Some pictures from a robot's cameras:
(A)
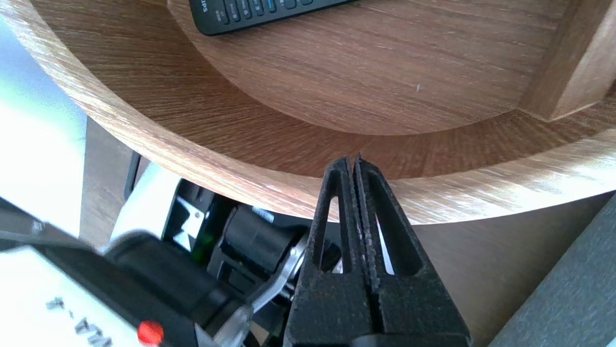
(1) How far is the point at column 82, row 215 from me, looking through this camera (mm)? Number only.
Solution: 1110
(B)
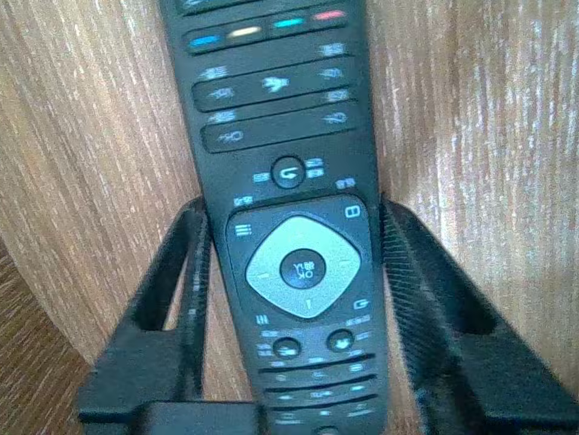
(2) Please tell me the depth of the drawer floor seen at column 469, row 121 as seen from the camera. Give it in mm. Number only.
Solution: 116
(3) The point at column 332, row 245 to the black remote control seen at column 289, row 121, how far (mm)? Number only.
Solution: 34
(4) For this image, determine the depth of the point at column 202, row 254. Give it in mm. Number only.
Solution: 95
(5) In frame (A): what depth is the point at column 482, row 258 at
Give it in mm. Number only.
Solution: 682
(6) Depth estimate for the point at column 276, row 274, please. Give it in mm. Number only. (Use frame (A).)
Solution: 569
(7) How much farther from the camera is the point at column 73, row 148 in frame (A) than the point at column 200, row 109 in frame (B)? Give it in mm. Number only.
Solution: 934
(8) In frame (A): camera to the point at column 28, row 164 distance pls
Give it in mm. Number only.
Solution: 967
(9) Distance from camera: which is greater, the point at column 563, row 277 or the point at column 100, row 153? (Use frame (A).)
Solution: point at column 100, row 153
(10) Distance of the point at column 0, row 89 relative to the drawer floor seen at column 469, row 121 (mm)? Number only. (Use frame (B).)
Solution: 138
